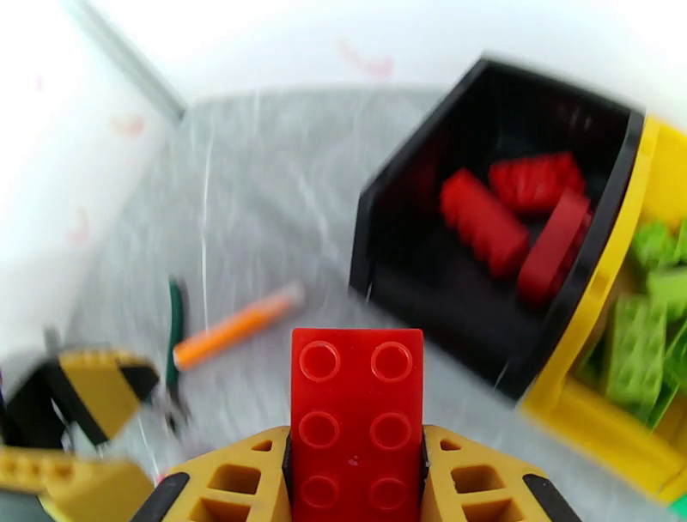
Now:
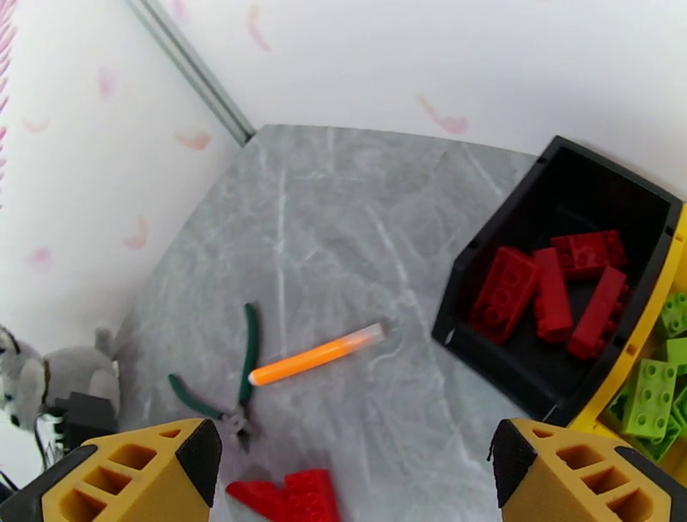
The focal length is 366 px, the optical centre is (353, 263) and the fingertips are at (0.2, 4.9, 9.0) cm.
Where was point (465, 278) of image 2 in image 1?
[375, 215]
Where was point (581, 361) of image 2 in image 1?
[536, 303]
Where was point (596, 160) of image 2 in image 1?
[532, 73]
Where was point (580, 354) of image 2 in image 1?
[533, 294]
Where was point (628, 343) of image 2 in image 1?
[592, 278]
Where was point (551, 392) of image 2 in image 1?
[501, 347]
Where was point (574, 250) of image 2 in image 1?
[518, 177]
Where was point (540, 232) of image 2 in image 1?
[478, 163]
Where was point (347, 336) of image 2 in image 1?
[265, 299]
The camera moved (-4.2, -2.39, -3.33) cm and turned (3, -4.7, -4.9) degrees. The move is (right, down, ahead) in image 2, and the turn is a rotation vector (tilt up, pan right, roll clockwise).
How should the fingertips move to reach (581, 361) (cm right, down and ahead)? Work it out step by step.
In image 1: (536, 303)
Lens distortion: too large to triangulate
Depth ≈ 22.0 cm
Right of the camera ≈ 16.9 cm
Down from the camera ≈ 7.2 cm
Offset = (right, down, depth) - fingertips = (16.9, 7.2, 22.0) - (0.2, 4.9, 9.0) = (16.7, 2.3, 13.0) cm
Between the fingers? no
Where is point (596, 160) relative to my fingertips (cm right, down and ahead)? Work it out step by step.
In image 1: (532, 73)
Lens distortion: too large to triangulate
Depth ≈ 21.2 cm
Right of the camera ≈ 17.9 cm
Down from the camera ≈ -7.5 cm
Offset = (right, down, depth) - fingertips = (17.9, -7.5, 21.2) - (0.2, 4.9, 9.0) = (17.7, -12.4, 12.2) cm
Between the fingers? no
